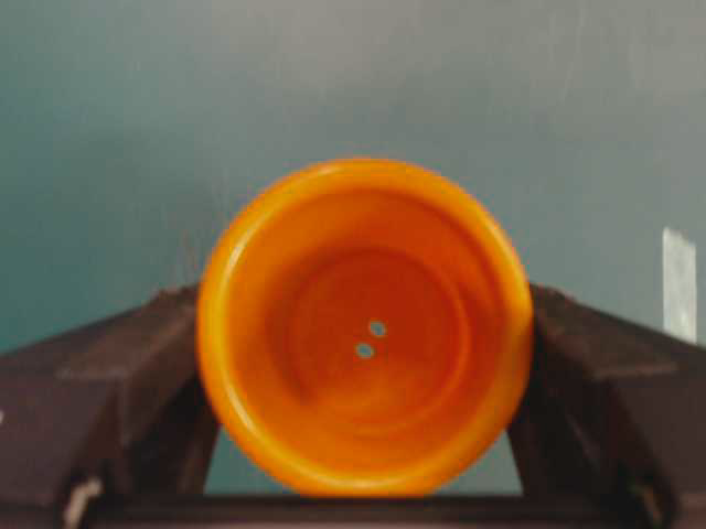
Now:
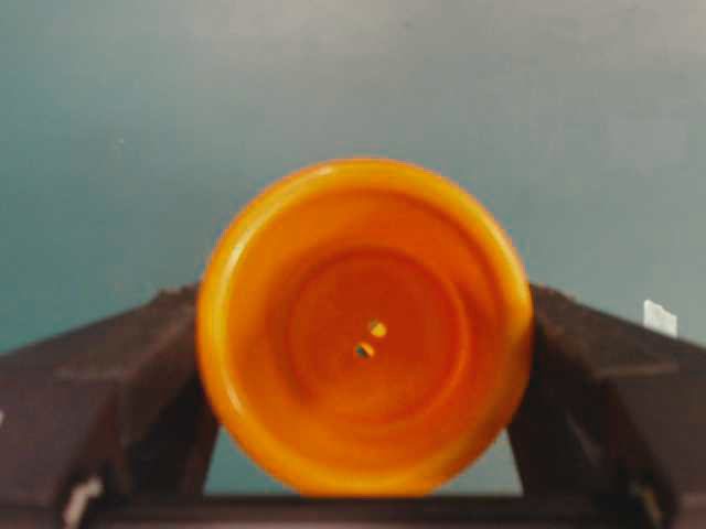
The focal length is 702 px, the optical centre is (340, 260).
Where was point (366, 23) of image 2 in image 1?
out of view
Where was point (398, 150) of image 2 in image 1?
[417, 79]
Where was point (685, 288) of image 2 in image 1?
[704, 217]
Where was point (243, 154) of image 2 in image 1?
[261, 83]
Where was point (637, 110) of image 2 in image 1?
[655, 42]
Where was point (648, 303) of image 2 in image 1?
[666, 232]
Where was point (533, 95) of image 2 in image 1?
[551, 26]
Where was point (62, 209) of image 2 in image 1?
[80, 137]
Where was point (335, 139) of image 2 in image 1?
[354, 68]
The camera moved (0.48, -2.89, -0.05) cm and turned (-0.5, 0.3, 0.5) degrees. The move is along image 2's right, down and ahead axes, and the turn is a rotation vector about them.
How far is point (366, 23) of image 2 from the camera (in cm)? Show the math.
In image 1: out of view, so can't triangulate
Depth ≈ 26.5 cm
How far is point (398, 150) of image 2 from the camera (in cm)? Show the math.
In image 1: (417, 79)
Lens distortion: small
Without the rotation = (417, 79) rotated by (0.5, -0.3, -0.5) degrees = (412, 72)
Disparity in y = 72 − 150 = -78 px
Pixels from centre = 72 − 260 = -188 px
Depth = (focal length × move down − pixels from centre × move ahead) / disparity = (702 × (-2.89) − (-188) × (-0.05)) / (-78) = (-2028.78 − 9.4) / (-78) = -2038.18 / (-78) = 26.1 cm
